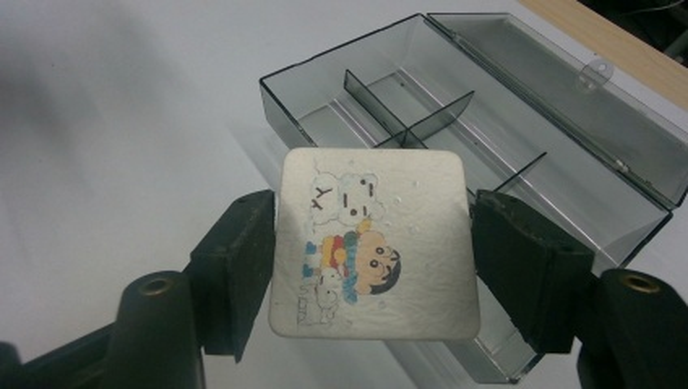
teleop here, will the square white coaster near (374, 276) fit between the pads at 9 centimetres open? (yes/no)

Yes.

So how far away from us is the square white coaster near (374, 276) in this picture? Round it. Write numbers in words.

Nine centimetres.

